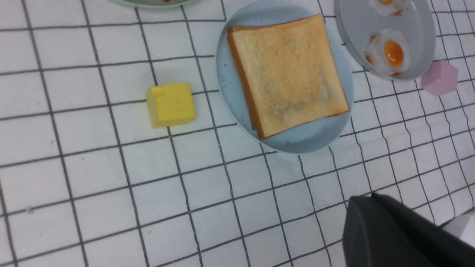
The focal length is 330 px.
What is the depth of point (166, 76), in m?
0.34
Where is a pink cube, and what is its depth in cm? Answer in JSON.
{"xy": [439, 78], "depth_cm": 48.1}
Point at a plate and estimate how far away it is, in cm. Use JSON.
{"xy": [304, 139], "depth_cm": 39.8}
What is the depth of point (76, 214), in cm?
28.4
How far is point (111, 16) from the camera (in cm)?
32.3
